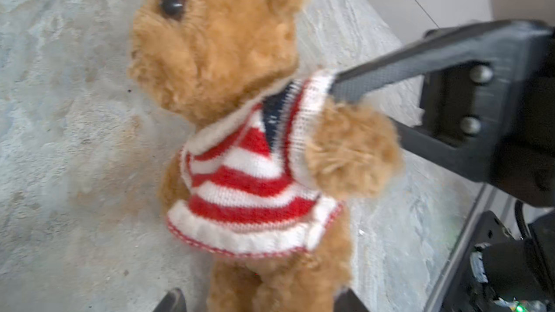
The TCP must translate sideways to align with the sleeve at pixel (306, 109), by 0.9 in to the right.
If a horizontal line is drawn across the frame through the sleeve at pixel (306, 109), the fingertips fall below it.
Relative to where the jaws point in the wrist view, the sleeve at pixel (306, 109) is 1.5 in up.
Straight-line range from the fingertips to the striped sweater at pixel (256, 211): 1.9 in.
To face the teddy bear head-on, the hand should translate 0.5 in to the right and 0.8 in up.
